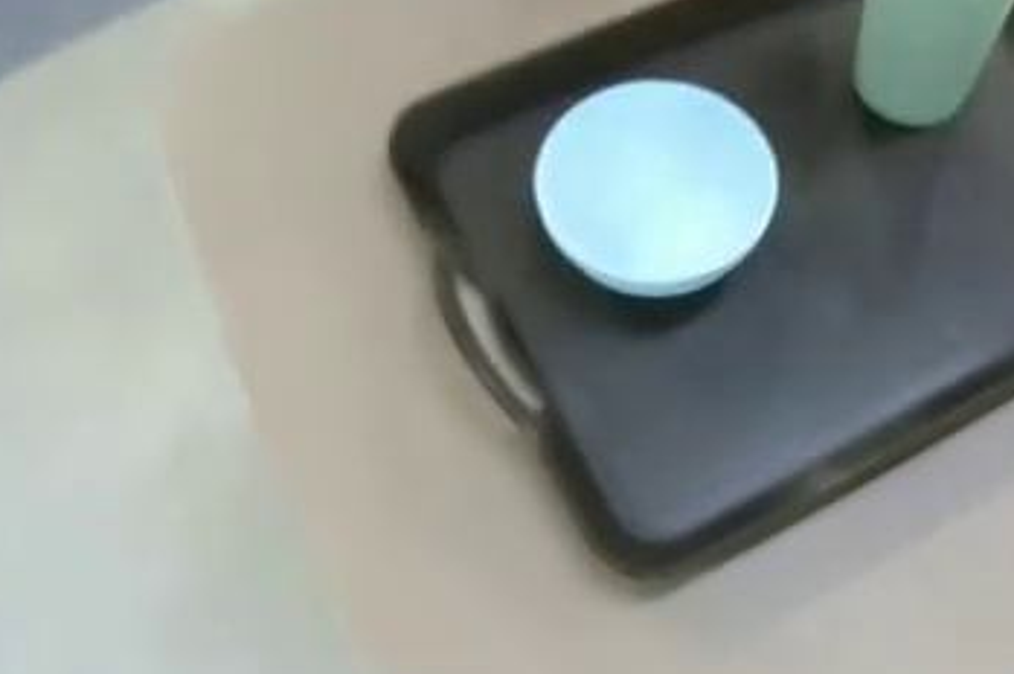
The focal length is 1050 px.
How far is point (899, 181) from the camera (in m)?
0.571
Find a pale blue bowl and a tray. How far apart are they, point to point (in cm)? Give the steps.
Pale blue bowl: pixel (655, 172), depth ≈ 51.5 cm
Tray: pixel (931, 268), depth ≈ 55.4 cm
Offset in the image plane ≈ 15.5 cm
Depth offset = 55.4 - 51.5 = 3.9 cm
Straight-line distance = √(offset in the image plane² + depth offset²) = √(15.5² + 3.9²) = 16.0 cm
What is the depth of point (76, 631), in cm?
117.8
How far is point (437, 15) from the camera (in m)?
0.603
